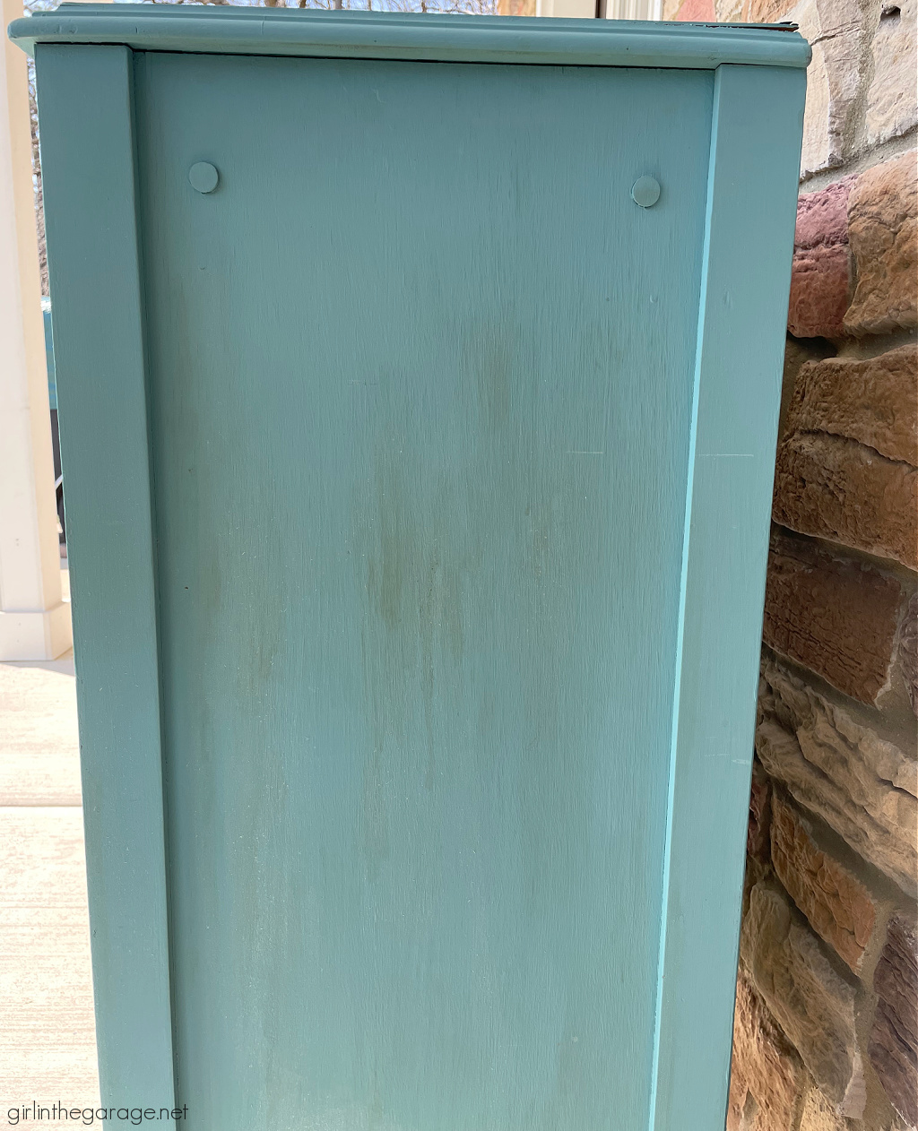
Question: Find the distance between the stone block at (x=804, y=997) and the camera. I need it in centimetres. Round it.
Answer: 89 centimetres

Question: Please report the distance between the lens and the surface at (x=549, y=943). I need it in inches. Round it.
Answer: 31 inches

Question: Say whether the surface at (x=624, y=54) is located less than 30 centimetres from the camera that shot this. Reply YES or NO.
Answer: NO

